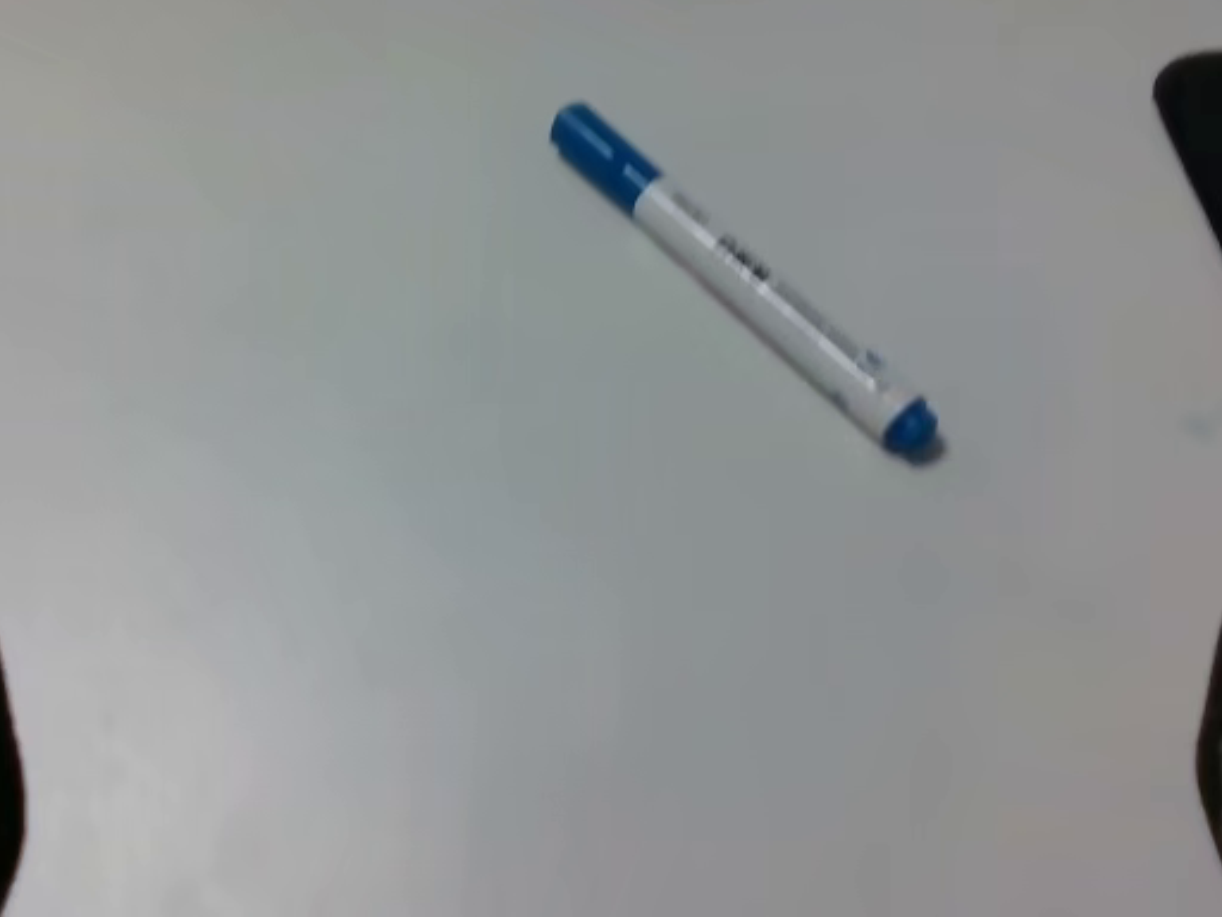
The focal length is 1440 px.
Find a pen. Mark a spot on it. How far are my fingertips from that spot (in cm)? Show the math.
Where the fingertips would meet: pixel (592, 705), depth ≈ 12.4 cm
Pen: pixel (822, 354), depth ≈ 37.2 cm
Ahead = object depth − fingertip depth = 37.2 − 12.4 = 24.8 cm
Right of the fingertips ≈ 6.6 cm
Down from the fingertips ≈ -3.0 cm
Straight-line distance = √(ahead² + right² + down²) = √(24.8² + 6.6² + (-3.0)²) = 25.8 cm
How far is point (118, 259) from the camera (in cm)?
40.1
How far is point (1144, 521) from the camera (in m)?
0.364
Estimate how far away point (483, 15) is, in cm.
44.9
